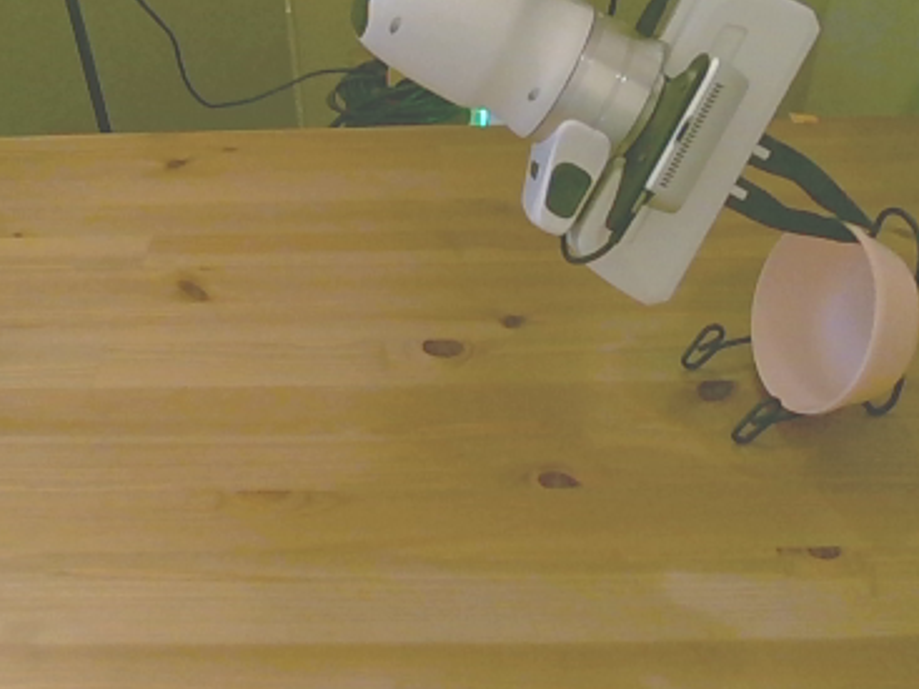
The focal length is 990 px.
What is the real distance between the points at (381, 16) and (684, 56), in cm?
17.7
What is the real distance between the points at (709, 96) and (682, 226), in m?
0.078
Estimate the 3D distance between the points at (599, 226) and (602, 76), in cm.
9.2
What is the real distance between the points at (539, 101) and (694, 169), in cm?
10.6
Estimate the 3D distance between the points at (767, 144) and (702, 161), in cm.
4.2
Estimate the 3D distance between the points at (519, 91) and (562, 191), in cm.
6.3
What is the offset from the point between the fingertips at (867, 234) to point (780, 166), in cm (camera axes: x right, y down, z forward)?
-6.1, -4.1, -1.8
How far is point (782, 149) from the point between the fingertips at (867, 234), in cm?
8.2
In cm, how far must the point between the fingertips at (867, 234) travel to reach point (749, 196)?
8.3
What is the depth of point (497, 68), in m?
0.552
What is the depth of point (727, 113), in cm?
57.9
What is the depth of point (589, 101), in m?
0.552
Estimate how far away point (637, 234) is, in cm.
59.1
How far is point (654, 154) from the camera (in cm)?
58.5
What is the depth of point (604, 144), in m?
0.560
